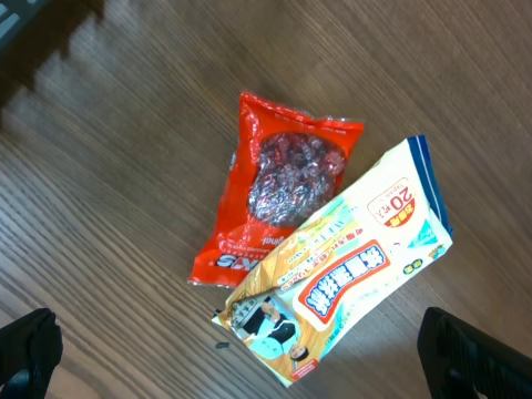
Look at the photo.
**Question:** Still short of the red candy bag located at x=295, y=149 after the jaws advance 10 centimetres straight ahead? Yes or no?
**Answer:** Yes

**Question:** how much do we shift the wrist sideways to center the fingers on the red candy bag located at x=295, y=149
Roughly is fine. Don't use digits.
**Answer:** Right four centimetres

